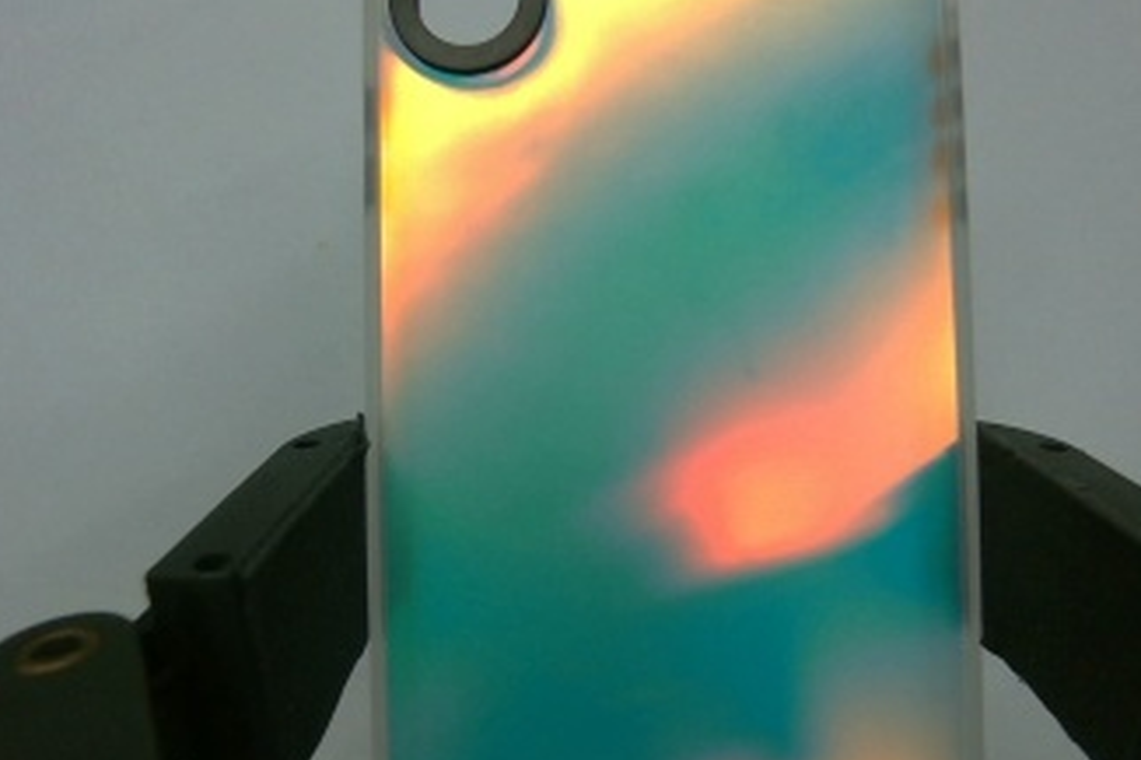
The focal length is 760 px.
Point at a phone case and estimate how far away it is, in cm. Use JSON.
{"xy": [670, 425], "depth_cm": 8.0}
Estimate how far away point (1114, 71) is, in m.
0.225
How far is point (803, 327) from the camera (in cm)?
8.1
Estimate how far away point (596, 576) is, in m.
0.080
